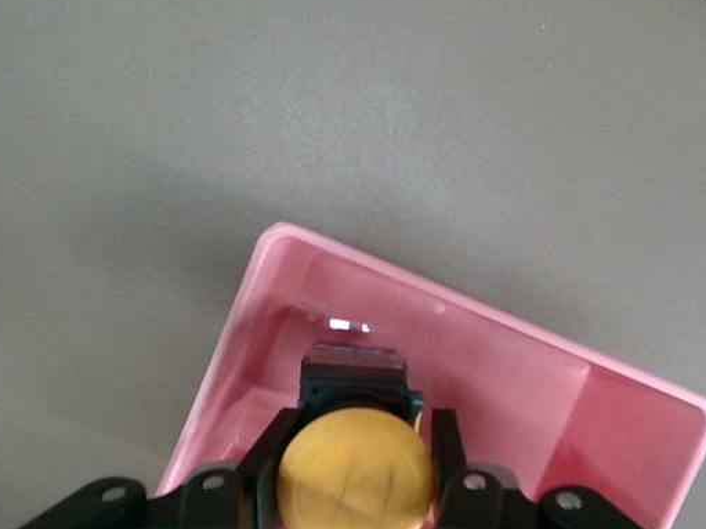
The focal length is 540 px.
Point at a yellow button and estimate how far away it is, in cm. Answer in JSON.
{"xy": [355, 485], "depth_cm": 12.7}
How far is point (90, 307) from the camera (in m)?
0.21
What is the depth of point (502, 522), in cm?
10.5
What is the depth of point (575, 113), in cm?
21.9
